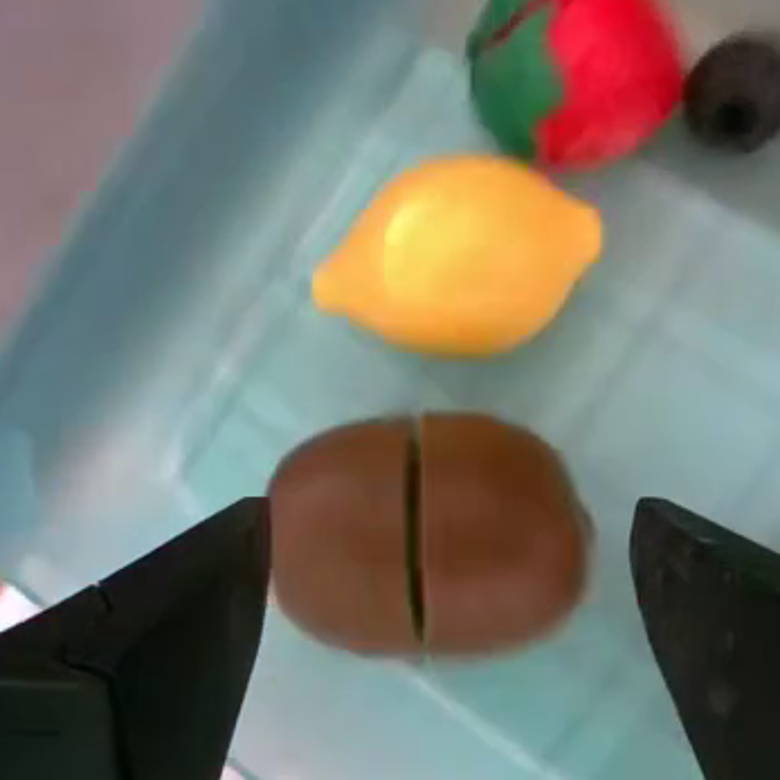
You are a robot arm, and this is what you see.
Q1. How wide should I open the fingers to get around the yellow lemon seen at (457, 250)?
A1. around 4.1 cm

